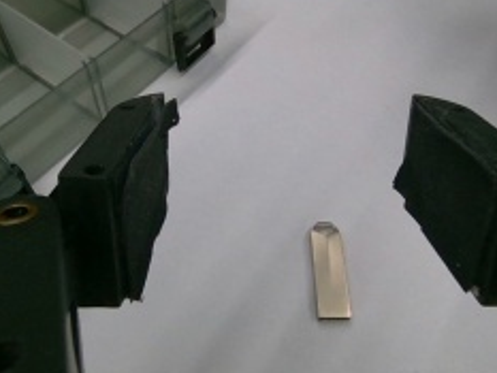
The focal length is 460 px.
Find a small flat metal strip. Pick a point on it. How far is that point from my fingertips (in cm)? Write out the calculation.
Where the fingertips would meet: at (299, 138), depth ≈ 11.2 cm
Small flat metal strip: at (329, 269), depth ≈ 18.1 cm
Ahead = object depth − fingertip depth = 18.1 − 11.2 = 6.9 cm
Right of the fingertips ≈ 1.8 cm
Down from the fingertips ≈ 5.3 cm
Distance = √(ahead² + right² + down²) = √(6.9² + 1.8² + 5.3²) = 8.9 cm
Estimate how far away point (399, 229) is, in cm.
19.8
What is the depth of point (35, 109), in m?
0.172
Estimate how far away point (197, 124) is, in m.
0.223
